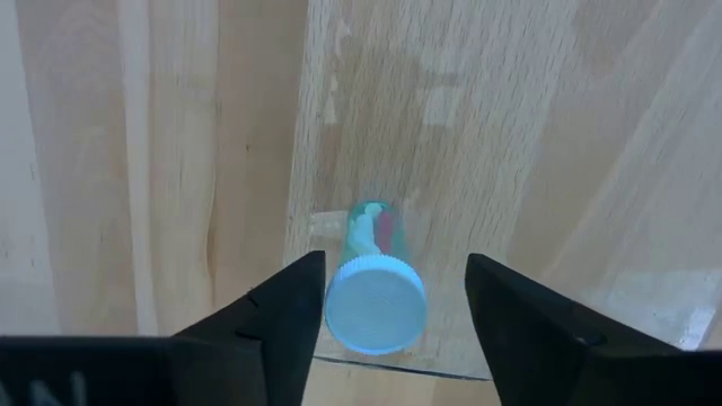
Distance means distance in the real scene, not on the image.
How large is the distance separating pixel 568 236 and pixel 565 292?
0.090 ft

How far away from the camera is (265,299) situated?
72mm

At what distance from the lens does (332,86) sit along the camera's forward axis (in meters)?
0.136

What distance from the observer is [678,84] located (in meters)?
0.135

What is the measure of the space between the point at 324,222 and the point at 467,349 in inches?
3.60

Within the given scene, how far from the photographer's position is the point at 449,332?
169mm

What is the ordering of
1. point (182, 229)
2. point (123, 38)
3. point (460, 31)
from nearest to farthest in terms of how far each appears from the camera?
point (460, 31) → point (123, 38) → point (182, 229)

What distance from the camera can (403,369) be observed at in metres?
0.178

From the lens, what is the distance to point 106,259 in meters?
0.208

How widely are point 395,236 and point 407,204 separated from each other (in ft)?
0.046

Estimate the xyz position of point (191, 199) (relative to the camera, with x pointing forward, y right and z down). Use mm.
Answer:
(196, -93, -4)

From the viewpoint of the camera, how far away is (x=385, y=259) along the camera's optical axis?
3.66 inches

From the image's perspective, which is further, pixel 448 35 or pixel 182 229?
pixel 182 229

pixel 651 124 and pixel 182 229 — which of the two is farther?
pixel 182 229

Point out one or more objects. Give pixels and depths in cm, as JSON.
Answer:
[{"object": "greenish medicine bottle", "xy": [376, 296], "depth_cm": 9.3}]

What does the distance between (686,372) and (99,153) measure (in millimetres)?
233

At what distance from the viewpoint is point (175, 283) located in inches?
8.35

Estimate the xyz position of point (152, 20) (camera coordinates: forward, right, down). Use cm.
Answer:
(16.9, -9.9, -8.7)
